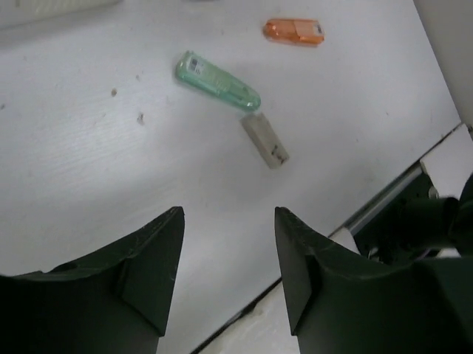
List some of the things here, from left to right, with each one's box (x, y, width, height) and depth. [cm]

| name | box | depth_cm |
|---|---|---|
| green plastic bottle | [176, 51, 85, 60] | 24.7 |
| gray eraser | [241, 114, 48, 55] | 27.7 |
| orange plastic object | [263, 18, 61, 28] | 32.3 |

